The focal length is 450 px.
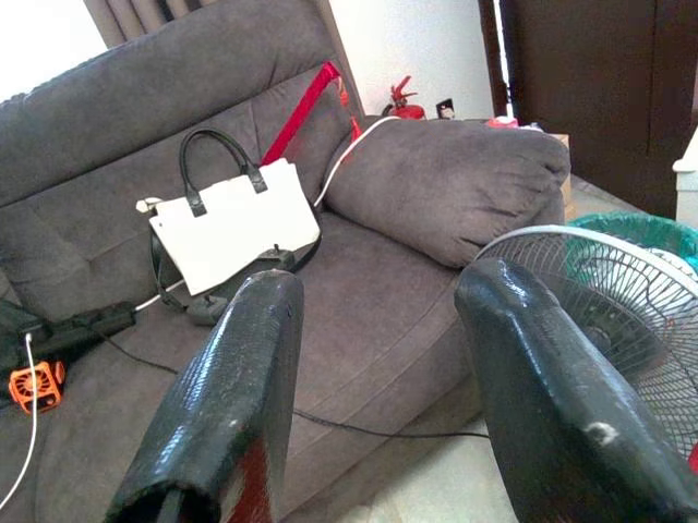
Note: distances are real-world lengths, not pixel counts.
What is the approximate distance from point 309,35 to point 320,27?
52mm

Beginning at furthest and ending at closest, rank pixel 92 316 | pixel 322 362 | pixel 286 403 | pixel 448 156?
pixel 92 316
pixel 448 156
pixel 322 362
pixel 286 403

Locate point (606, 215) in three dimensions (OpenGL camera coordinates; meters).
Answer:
(0.545, 0.096, -0.941)

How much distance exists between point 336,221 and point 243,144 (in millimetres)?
265

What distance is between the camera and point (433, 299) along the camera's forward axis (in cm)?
68.4

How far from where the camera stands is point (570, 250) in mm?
464

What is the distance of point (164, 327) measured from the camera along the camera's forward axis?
79.3cm

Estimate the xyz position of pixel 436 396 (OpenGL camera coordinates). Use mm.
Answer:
(138, -222, -719)

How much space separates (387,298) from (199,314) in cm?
30.9

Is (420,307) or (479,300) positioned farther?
(420,307)

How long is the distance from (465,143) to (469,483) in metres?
0.63

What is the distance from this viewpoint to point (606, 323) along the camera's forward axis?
1.532ft

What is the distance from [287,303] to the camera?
8.2 cm

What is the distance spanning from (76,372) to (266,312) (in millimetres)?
879

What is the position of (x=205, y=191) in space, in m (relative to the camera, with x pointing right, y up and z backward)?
(-0.282, 0.133, -0.851)

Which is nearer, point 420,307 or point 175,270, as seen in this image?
point 420,307

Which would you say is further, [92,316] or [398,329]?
[92,316]

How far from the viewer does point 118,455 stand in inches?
23.78

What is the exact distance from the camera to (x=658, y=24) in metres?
1.04

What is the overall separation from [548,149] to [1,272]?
1.05 m

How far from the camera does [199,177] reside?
0.93 metres

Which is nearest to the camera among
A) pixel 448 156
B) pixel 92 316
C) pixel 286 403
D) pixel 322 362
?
pixel 286 403

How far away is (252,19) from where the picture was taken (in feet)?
3.24
